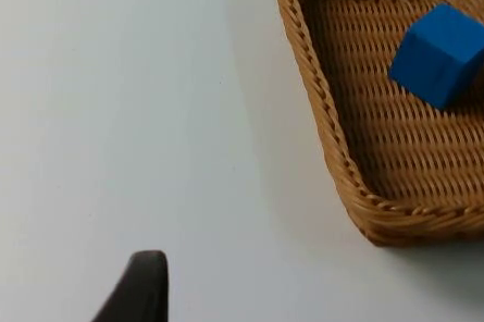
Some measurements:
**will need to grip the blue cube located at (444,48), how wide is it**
The blue cube located at (444,48): about 6.2 cm.

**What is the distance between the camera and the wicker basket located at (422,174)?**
I'd say 47.9 cm.

